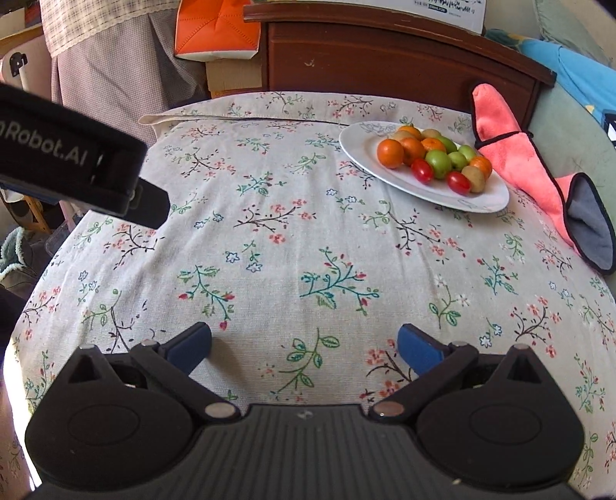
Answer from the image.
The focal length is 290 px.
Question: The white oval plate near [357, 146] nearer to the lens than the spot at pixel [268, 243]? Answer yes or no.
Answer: no

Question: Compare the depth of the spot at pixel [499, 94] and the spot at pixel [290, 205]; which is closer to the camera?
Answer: spot at pixel [290, 205]

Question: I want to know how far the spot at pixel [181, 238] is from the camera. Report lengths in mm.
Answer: 205

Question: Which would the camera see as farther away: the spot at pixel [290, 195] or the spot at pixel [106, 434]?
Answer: spot at pixel [290, 195]

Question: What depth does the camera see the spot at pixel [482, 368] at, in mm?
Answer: 74

